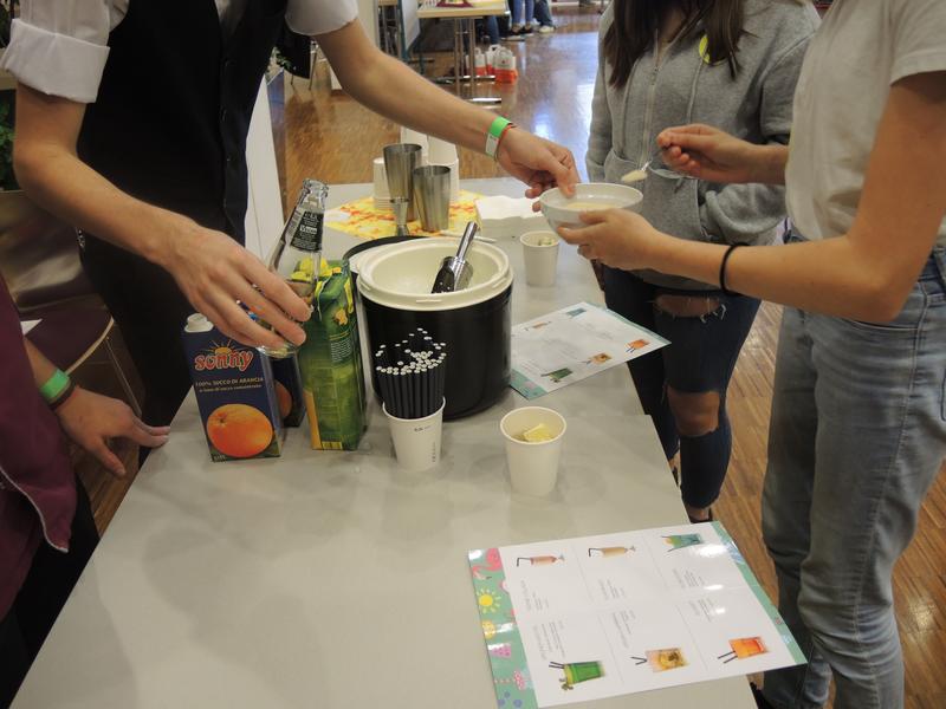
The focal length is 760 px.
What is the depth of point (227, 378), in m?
0.989
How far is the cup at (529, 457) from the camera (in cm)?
96.0
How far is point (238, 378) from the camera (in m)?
0.989
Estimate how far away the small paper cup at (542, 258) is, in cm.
150.2
